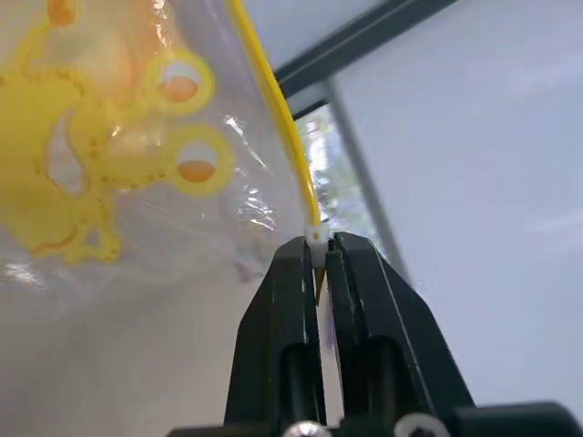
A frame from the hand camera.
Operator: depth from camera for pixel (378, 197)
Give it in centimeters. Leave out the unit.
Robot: 76.9
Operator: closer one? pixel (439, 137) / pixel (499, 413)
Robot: pixel (499, 413)
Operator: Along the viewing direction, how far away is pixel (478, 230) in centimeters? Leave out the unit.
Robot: 67.3
